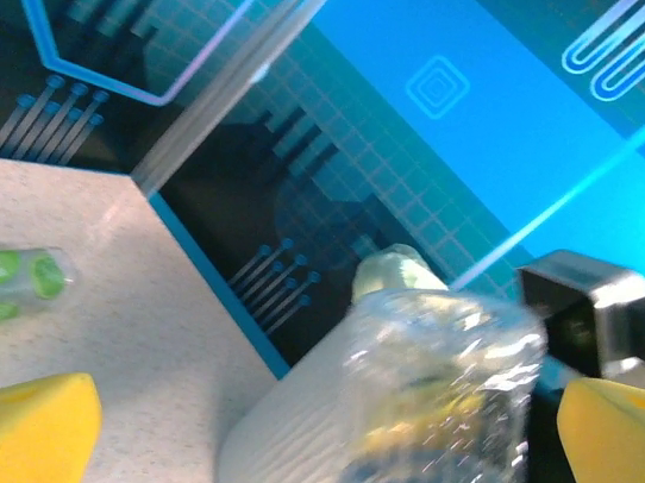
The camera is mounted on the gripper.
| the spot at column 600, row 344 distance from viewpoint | 16.9cm |
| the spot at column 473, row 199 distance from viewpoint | 68.0cm |
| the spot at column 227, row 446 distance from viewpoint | 52.3cm |
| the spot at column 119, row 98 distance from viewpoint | 67.3cm |
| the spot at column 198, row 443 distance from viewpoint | 51.9cm |
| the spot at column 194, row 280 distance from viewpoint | 74.1cm |
